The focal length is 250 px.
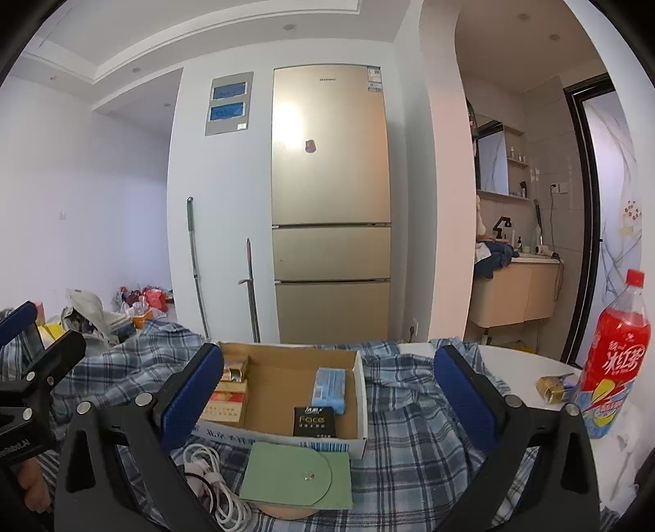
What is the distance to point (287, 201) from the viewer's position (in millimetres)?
1051

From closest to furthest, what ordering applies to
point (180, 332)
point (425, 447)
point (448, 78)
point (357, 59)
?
point (425, 447) < point (180, 332) < point (448, 78) < point (357, 59)

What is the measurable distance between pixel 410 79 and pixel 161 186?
3317mm

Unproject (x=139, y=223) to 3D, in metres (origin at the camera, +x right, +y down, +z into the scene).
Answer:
(-2.393, -0.636, 2.532)

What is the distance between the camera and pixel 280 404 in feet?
1.00

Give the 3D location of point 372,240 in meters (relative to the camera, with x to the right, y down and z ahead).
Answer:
(0.199, -0.141, 1.080)

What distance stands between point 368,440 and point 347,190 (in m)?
0.97

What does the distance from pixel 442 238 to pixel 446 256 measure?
96 millimetres

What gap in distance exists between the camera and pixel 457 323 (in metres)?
1.24

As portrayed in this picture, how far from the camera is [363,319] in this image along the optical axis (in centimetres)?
114.4

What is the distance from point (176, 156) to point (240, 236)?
821 millimetres

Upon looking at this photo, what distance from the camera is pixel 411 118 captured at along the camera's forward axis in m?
1.30

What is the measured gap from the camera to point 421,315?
4.503 feet

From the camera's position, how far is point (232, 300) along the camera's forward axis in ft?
5.50

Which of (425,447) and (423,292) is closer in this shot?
(425,447)

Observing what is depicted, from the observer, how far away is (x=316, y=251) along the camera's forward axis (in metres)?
1.09

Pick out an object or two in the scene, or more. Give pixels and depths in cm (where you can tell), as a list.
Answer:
- blue plaid shirt [414,413]: 27.1 cm
- green pouch [297,477]: 16.9 cm
- white table [516,368]: 33.7 cm
- gold fridge [332,205]: 105.2 cm
- small gold packet [555,385]
- shallow cardboard box [283,385]: 34.8 cm

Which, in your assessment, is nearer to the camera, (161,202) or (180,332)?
(180,332)
